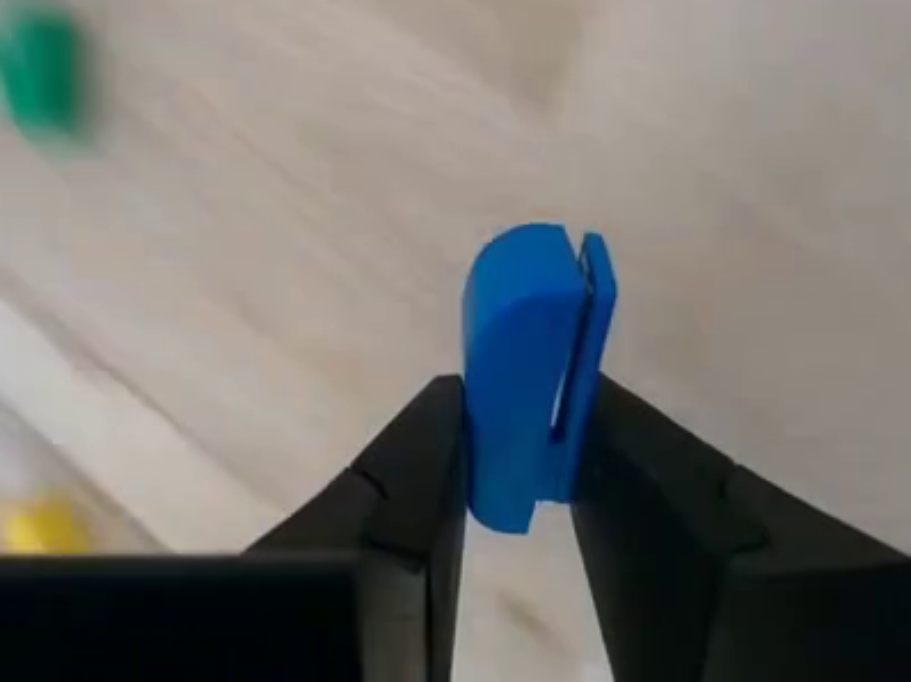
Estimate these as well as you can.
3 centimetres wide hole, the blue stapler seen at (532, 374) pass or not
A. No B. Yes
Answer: B
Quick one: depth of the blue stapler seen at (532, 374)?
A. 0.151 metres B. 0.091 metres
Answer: B
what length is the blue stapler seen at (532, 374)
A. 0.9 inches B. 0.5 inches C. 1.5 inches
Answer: C
